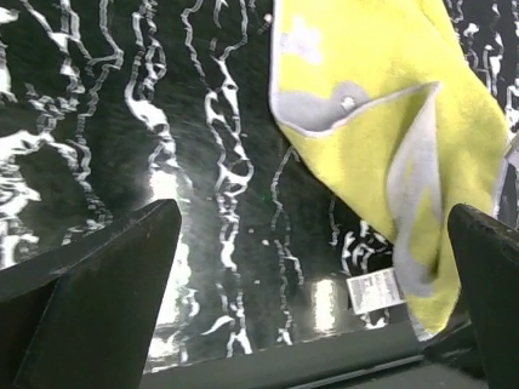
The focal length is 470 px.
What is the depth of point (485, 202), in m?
0.457
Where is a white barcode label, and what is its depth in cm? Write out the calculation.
Position in the image: (375, 291)
Edge pixels: (370, 272), (379, 308)
Span in pixels = sqrt((379 - 370)^2 + (308 - 272)^2) = 37 px
Actual span ≈ 3.3 cm
Distance from the camera = focal length * actual span / span in pixels = 470 * 3.3 / 37 = 41.9 cm
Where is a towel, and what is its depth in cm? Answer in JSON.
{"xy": [378, 99], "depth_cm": 42.3}
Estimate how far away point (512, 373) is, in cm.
10.2
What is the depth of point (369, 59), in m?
0.421
